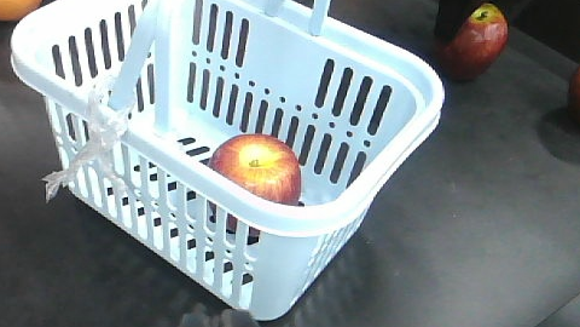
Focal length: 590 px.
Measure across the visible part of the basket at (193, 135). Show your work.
True span ≈ 23.9 cm
Edges: (94, 208), (348, 25)
Span in pixels = sqrt((348 - 94)^2 + (208 - 25)^2) = 313 px
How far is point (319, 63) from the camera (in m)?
0.453
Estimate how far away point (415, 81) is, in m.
0.410
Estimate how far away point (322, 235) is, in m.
0.364
